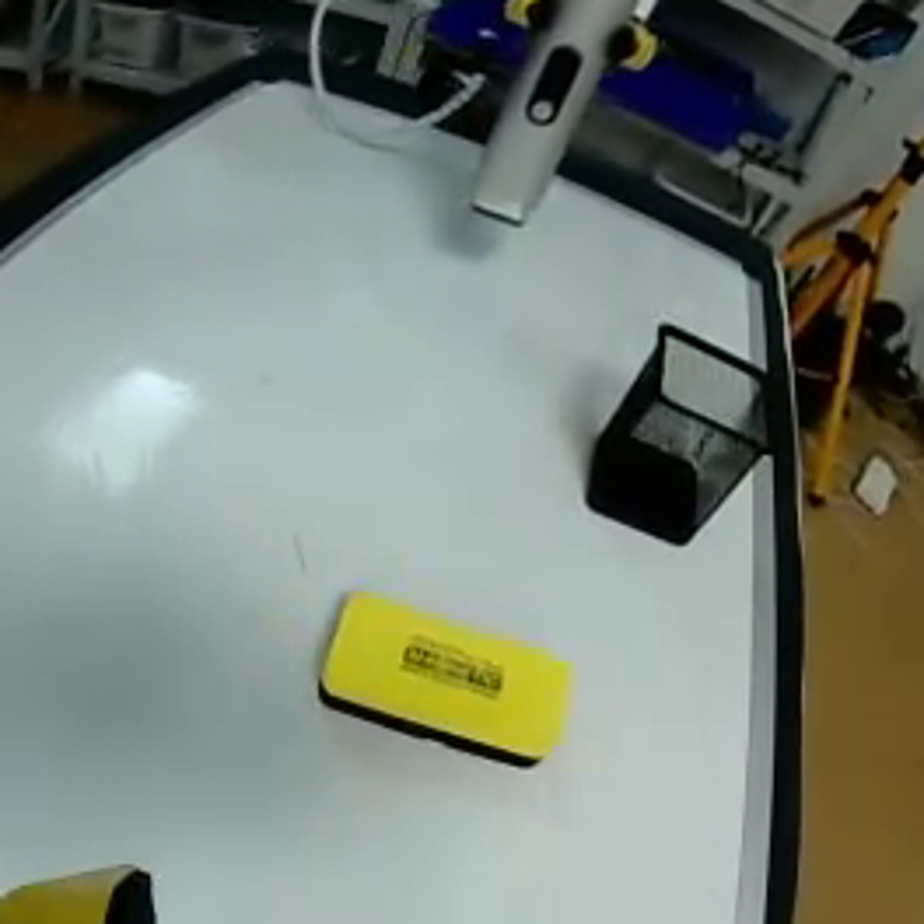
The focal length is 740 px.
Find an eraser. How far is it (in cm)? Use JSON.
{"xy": [442, 680], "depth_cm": 31.9}
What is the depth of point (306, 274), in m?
0.467
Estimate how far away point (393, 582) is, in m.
0.363
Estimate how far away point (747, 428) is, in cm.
41.6
